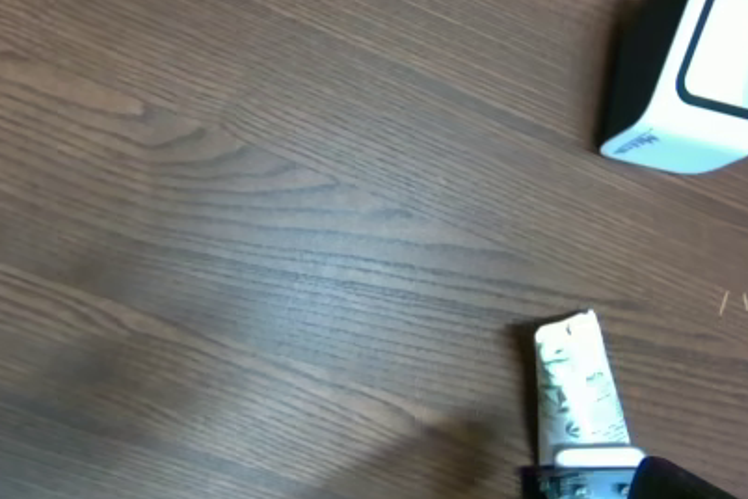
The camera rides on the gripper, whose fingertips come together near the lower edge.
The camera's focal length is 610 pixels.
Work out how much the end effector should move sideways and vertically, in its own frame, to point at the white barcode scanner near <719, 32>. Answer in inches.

Right by 10.0 in and up by 1.8 in.

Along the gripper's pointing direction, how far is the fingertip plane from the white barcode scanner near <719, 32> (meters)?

Approx. 0.318 m.

